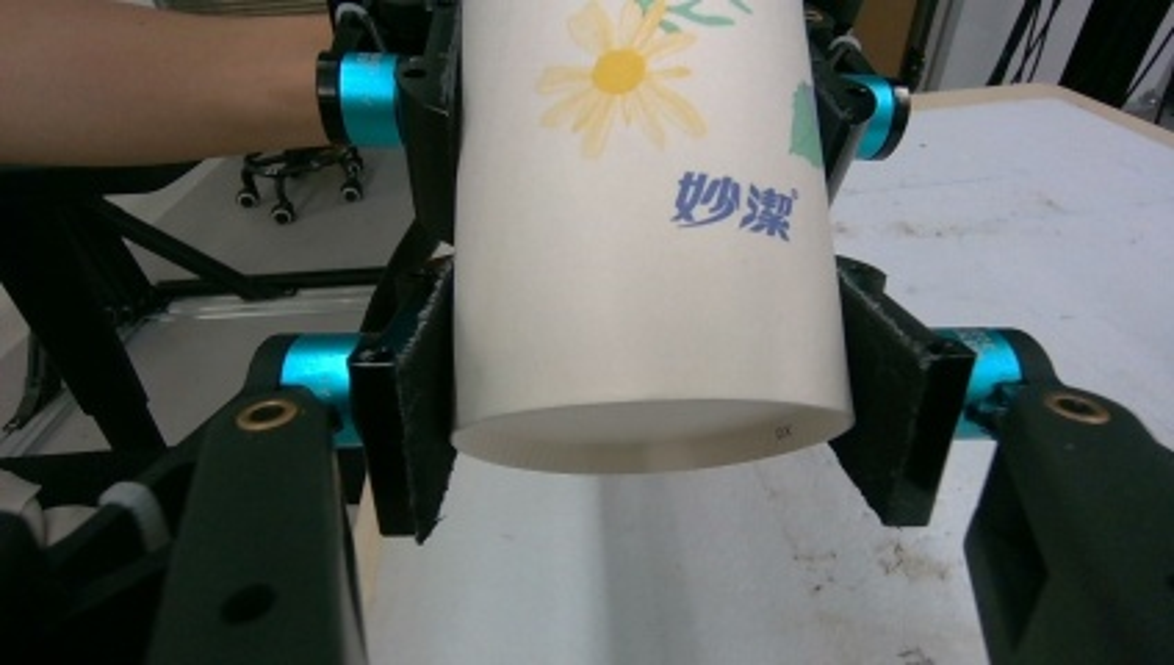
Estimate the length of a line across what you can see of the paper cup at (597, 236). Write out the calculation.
Actual size ≈ 5.4 cm
Endpoints: (458, 236), (829, 236)
Apparent size = 829 - 458 = 371 px
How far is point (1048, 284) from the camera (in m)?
0.304
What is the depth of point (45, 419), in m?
1.208
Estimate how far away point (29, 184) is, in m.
0.381
